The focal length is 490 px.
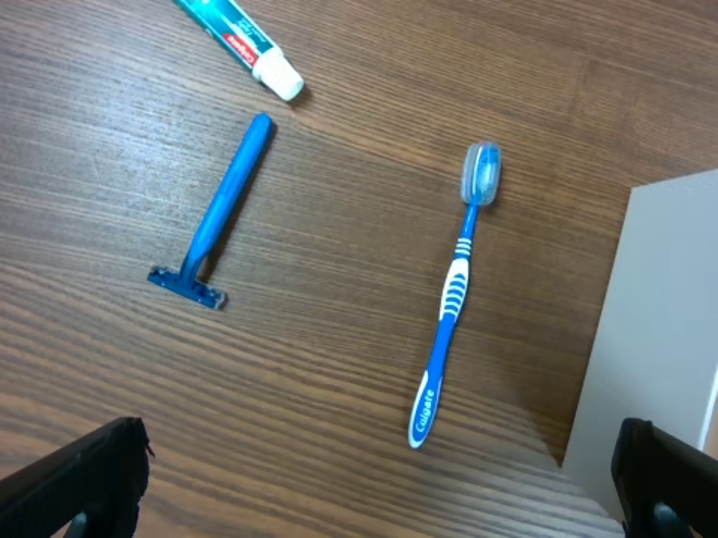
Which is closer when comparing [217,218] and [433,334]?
[217,218]

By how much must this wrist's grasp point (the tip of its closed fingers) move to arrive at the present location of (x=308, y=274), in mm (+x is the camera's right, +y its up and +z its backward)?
(-33, 31, -195)

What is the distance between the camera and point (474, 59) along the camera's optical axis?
0.292 meters

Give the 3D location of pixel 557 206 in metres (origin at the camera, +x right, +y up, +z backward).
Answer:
(0.123, 0.039, -0.296)

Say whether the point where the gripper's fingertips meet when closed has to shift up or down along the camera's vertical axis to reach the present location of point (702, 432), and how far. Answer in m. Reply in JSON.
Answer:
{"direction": "down", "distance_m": 0.035}

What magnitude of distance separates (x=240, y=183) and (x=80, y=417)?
0.164 meters

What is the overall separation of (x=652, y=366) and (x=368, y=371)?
153 mm

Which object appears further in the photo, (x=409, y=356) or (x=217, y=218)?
(x=409, y=356)

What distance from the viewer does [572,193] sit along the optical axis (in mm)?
296

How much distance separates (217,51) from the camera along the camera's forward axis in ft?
0.936

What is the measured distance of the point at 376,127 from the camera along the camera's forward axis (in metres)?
0.290

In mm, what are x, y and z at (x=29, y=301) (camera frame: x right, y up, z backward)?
(-187, -18, -283)

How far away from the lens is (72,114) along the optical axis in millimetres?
282

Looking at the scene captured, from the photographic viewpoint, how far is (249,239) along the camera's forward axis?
0.288 m

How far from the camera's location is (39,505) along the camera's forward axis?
6.9 centimetres

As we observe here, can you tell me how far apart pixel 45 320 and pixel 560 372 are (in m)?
0.307

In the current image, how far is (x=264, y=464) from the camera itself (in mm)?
291

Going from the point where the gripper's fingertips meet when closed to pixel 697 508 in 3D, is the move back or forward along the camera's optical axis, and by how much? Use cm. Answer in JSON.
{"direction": "back", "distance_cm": 2.7}

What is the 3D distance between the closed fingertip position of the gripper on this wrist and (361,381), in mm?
200

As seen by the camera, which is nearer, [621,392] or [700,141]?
[621,392]

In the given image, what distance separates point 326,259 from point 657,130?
22.5 cm

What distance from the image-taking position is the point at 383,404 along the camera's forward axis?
293 mm

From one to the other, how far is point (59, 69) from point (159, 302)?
14.4 centimetres

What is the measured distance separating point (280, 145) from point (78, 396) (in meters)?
0.186

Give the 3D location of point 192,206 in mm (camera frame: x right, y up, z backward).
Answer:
(-96, 36, -286)
